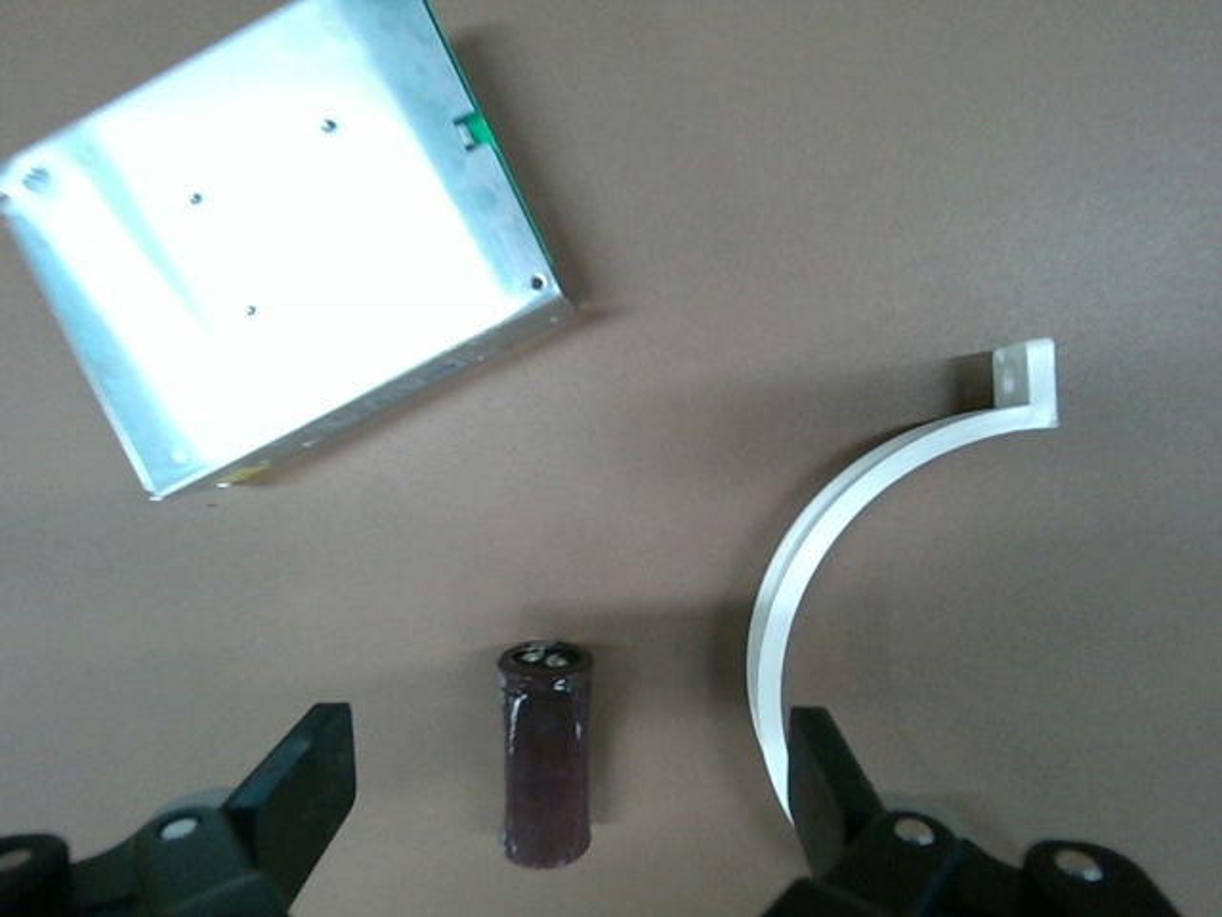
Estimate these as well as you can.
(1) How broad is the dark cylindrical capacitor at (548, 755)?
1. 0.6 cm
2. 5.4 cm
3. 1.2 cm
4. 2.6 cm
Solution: 4
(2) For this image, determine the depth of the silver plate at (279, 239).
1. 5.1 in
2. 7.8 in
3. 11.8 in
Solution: 2
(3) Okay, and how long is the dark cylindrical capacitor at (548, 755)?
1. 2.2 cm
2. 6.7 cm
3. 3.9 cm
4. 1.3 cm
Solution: 2
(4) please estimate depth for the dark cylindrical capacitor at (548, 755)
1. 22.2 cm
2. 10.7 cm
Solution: 1
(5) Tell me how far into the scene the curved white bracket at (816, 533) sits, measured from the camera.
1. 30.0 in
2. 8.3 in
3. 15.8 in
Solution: 2
